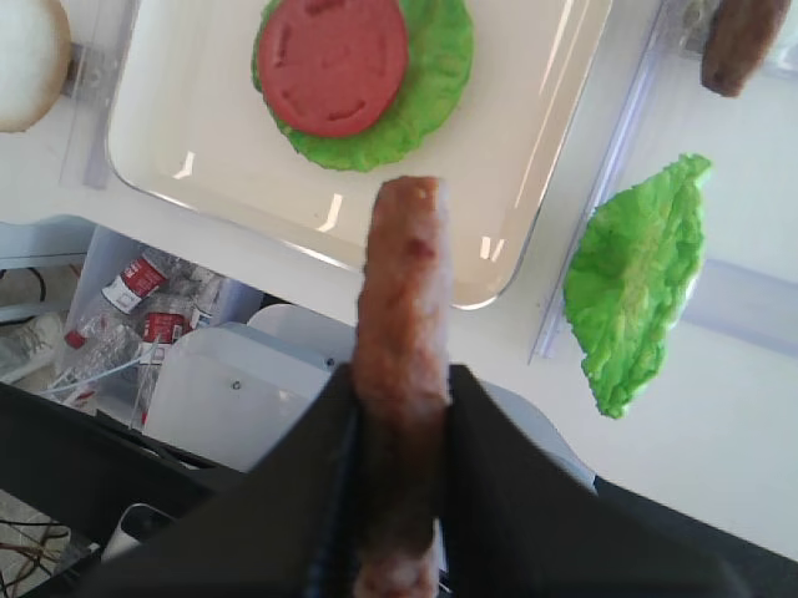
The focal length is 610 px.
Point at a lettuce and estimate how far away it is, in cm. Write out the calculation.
Pixel: (636, 264)
Edge pixels: (589, 382), (676, 163)
Apparent size = √((676 − 589)² + (382 − 163)²) = 236 px
True size ≈ 10.8 cm
Depth = focal length × true size / apparent size = 610 × 10.8 / 236 = 27.9 cm
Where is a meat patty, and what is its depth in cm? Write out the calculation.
Pixel: (400, 361)
Edge pixels: (355, 386), (447, 389)
Apparent size = √((447 − 355)² + (389 − 386)²) = 92 px
True size ≈ 1.5 cm
Depth = focal length × true size / apparent size = 610 × 1.5 / 92 = 9.9 cm
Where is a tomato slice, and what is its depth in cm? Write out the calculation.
Pixel: (333, 56)
Edge pixels: (258, 68), (405, 68)
Apparent size = 405 − 258 = 147 px
True size ≈ 8.0 cm
Depth = focal length × true size / apparent size = 610 × 8.0 / 147 = 33.2 cm
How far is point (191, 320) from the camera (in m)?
1.12
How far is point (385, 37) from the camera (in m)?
0.31
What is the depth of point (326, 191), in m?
0.35
